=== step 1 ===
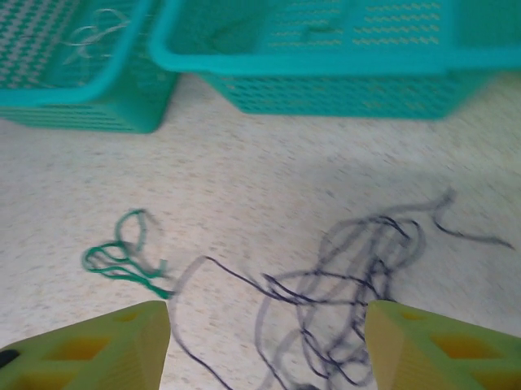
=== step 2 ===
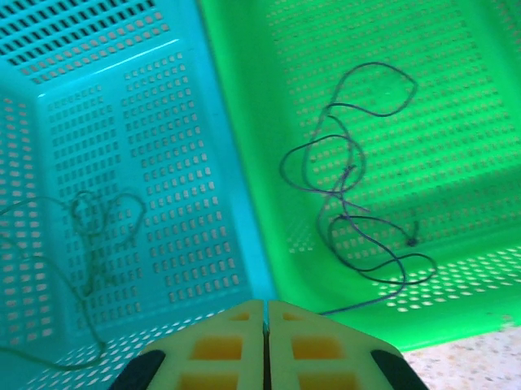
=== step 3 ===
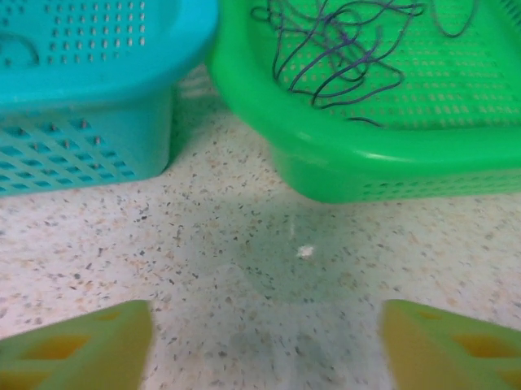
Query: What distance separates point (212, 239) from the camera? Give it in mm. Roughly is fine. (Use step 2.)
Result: 294 mm
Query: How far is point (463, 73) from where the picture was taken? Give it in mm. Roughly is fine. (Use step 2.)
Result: 279 mm
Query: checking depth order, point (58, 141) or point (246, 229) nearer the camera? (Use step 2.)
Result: point (246, 229)
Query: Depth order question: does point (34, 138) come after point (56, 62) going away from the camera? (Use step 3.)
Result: no
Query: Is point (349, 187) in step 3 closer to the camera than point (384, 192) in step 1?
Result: yes
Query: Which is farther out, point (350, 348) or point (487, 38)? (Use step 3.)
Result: point (487, 38)
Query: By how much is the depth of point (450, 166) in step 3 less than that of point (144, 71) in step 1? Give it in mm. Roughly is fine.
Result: 194 mm
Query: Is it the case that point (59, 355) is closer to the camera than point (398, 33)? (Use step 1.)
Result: yes
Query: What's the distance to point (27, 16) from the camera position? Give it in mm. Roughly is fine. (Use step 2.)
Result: 292 mm
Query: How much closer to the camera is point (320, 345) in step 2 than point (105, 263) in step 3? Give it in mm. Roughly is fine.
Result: 91 mm
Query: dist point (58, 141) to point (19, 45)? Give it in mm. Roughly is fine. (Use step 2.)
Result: 96 mm
